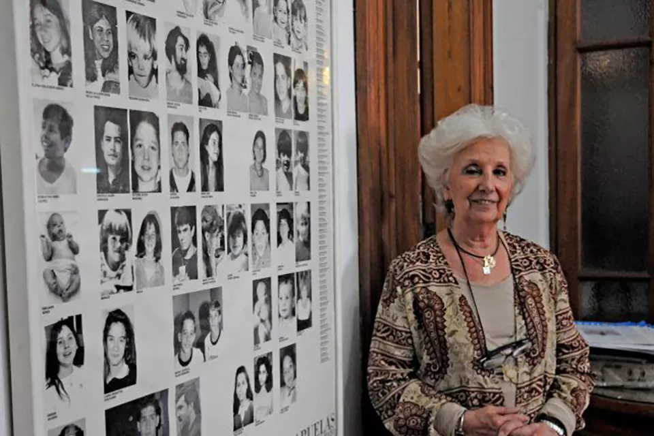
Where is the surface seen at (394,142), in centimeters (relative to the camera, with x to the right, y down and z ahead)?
(17, -19, 160)

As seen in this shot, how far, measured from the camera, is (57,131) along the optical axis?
719mm

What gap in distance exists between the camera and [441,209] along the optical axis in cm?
151

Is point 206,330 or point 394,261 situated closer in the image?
point 206,330

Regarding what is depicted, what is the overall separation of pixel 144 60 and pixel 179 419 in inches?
19.5

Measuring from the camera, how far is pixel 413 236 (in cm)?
165

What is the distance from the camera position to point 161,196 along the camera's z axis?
870 millimetres

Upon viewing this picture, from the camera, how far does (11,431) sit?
70 centimetres

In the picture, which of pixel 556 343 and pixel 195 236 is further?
pixel 556 343

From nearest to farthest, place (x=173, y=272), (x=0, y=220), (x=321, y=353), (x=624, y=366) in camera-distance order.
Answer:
(x=0, y=220) → (x=173, y=272) → (x=321, y=353) → (x=624, y=366)

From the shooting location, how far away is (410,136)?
1.62 metres

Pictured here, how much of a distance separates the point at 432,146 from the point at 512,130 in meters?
0.18

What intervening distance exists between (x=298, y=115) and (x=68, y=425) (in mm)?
679

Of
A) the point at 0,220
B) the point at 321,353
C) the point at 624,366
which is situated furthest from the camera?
the point at 624,366

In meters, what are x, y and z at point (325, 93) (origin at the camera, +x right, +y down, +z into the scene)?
(0.00, -0.25, 1.30)

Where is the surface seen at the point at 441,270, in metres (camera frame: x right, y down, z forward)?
(0.25, 0.11, 1.39)

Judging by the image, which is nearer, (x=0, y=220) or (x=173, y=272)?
(x=0, y=220)

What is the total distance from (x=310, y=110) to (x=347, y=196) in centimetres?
27

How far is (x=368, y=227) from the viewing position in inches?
59.1

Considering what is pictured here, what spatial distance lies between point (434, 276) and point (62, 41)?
898 millimetres

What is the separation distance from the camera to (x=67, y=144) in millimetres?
731

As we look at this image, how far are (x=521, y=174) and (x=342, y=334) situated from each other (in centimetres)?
56

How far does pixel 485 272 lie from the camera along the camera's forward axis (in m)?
1.41
